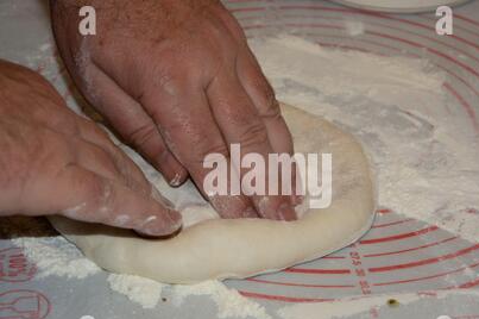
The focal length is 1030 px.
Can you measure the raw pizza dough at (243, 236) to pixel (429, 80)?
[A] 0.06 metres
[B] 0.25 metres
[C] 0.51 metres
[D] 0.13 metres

B

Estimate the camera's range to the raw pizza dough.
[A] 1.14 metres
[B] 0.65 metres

B

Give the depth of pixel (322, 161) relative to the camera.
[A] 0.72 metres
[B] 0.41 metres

A

